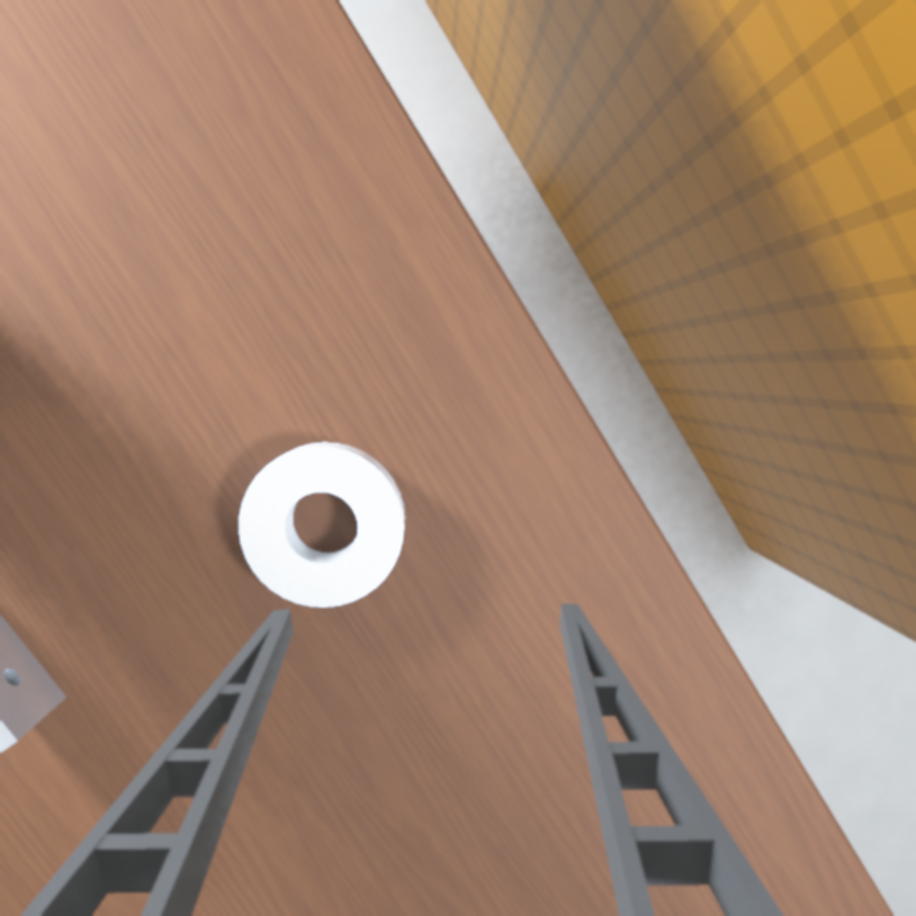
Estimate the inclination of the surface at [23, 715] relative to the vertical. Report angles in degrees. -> approximately 0°
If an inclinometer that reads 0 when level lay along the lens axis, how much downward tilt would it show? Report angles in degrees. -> approximately 83°
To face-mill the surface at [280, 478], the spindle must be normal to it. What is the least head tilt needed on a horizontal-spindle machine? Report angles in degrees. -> approximately 90°
